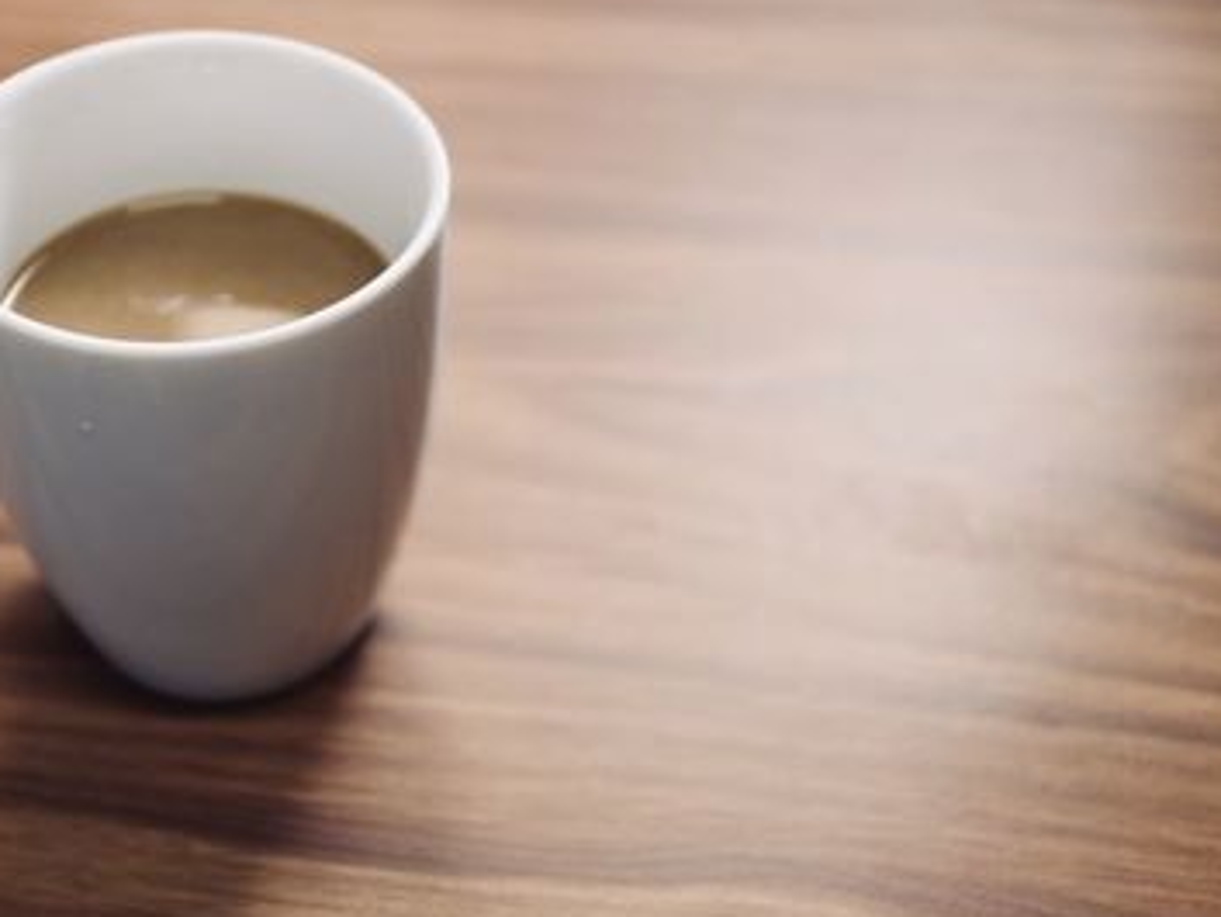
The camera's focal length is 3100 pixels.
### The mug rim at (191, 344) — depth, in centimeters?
46.6 cm.

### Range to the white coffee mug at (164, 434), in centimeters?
47.3 cm.

